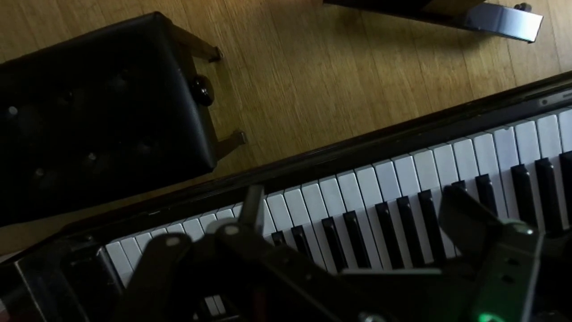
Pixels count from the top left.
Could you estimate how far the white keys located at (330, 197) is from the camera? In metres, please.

0.413m.

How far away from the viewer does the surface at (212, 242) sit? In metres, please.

0.116m.

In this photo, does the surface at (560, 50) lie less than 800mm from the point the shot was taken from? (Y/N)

N.

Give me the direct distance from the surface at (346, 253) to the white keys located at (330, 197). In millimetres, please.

81mm.

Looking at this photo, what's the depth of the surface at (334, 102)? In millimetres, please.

1127mm.

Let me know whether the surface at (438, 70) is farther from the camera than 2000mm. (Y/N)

N.

